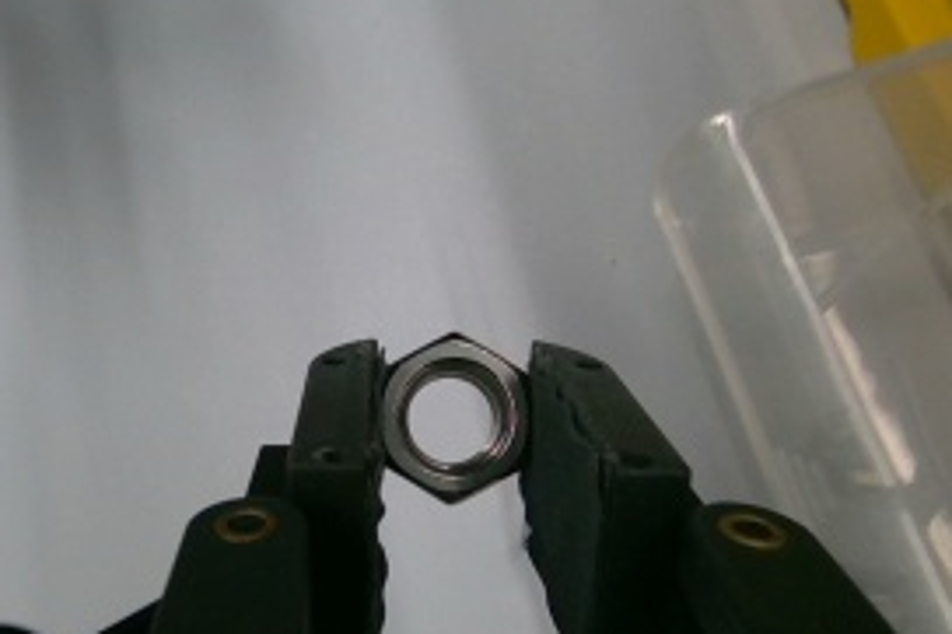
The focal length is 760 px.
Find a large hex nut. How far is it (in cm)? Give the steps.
Location: (456, 359)
Opposite edges: (455, 334), (455, 499)
Apparent size = 499 − 334 = 165 px
Actual size ≈ 2.3 cm
Distance from the camera = focal length × actual size / apparent size = 760 × 2.3 / 165 = 10.6 cm
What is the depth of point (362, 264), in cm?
23.6
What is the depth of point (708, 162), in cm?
12.2
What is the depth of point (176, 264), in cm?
24.6
